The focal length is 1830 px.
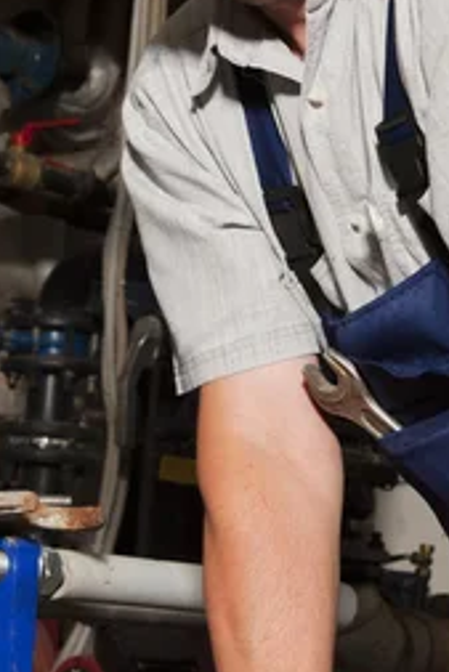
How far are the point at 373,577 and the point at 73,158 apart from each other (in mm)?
1172

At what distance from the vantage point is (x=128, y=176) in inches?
65.9

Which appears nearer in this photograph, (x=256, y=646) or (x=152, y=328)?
(x=256, y=646)

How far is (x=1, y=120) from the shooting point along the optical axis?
12.0 ft

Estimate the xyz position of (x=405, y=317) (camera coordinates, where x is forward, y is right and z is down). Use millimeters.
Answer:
(1356, 134, -14)

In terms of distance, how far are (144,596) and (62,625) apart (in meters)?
1.49

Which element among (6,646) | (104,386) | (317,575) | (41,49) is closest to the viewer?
(6,646)

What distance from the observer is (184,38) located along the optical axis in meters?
1.62

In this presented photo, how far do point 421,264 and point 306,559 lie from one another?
299 millimetres

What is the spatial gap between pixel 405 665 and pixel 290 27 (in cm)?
141

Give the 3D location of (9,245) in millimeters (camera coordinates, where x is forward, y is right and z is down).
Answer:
(3875, -455, -191)

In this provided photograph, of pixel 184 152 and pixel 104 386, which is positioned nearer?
pixel 184 152

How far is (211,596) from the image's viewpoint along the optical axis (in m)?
1.53

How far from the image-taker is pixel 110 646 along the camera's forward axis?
2.67m

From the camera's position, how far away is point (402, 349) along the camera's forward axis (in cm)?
139

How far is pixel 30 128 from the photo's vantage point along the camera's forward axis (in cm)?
338

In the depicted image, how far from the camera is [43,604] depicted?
1.49 metres

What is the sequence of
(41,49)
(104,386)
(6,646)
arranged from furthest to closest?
1. (41,49)
2. (104,386)
3. (6,646)

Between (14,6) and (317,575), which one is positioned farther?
(14,6)

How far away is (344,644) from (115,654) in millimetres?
365

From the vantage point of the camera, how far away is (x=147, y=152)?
163cm

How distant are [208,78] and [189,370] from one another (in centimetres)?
25

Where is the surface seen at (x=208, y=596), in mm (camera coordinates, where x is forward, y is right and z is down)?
(1532, -13, 219)
